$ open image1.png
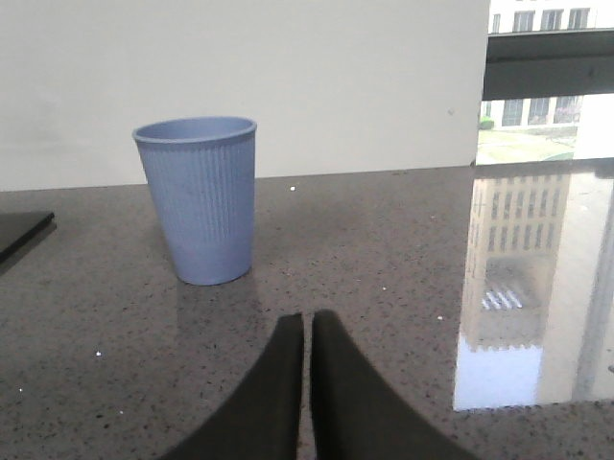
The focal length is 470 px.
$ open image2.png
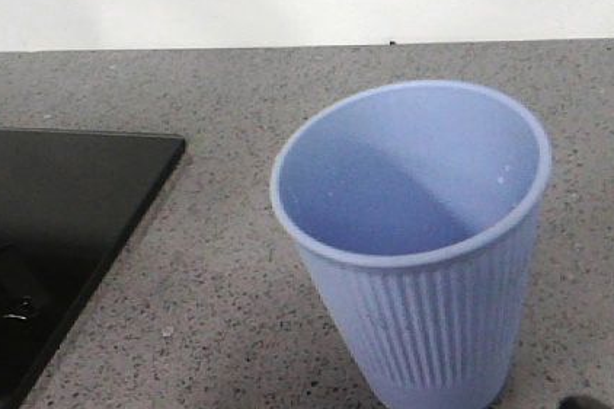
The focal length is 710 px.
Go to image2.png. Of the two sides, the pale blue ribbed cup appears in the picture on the right.
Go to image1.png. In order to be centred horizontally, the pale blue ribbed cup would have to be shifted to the right.
